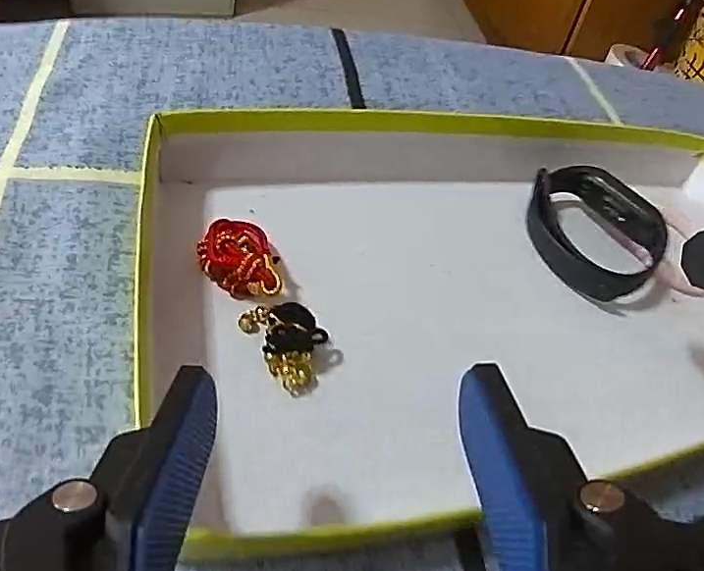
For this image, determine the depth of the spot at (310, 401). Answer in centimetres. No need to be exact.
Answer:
18
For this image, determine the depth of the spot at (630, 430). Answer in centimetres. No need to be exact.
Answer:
20
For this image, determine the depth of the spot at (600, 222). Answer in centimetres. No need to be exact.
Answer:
26
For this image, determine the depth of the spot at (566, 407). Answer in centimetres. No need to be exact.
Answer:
20
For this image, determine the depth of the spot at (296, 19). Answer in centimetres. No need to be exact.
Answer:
131
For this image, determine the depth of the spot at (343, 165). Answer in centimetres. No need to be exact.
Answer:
24
